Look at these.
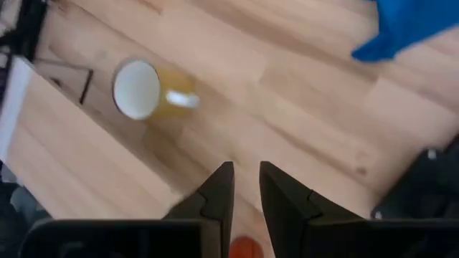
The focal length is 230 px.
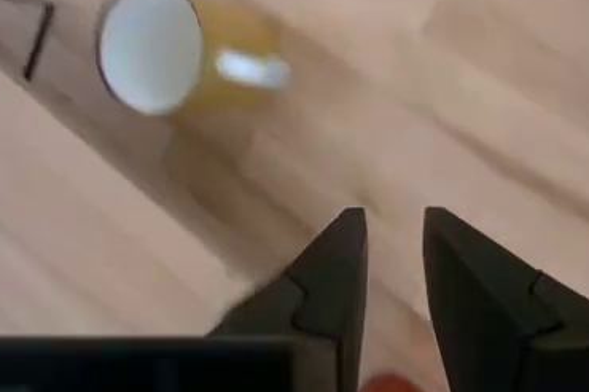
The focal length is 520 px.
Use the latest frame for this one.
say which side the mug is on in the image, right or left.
Left.
